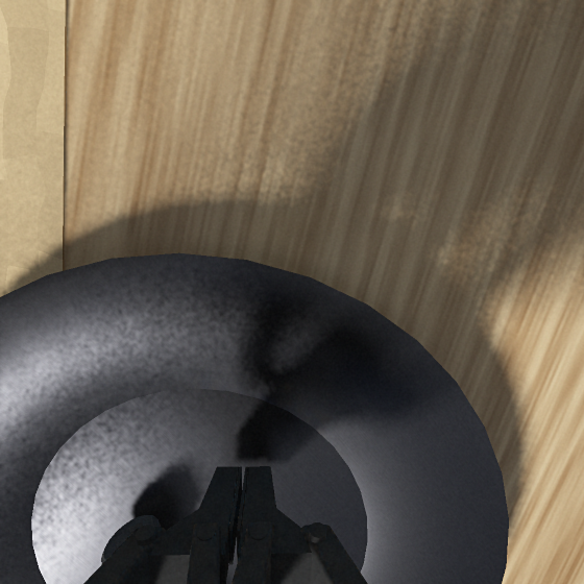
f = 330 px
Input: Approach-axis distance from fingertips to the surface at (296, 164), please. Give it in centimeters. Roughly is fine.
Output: The approach depth from the fingertips to the surface at (296, 164) is about 1 cm.
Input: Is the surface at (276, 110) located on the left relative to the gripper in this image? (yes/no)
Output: no
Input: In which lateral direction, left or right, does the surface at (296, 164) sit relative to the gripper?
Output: Horizontally, the surface at (296, 164) is offset from the gripper to the right.
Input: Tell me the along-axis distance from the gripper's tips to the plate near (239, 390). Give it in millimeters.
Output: Counting only the direction the gripper points, the plate near (239, 390) is ahead of the jaw tips by 6 mm.
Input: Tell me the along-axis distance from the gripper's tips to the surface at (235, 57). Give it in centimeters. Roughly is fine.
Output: The forward offset of the surface at (235, 57) from the gripper's fingertips along the gripper's pointing direction is 1 cm.
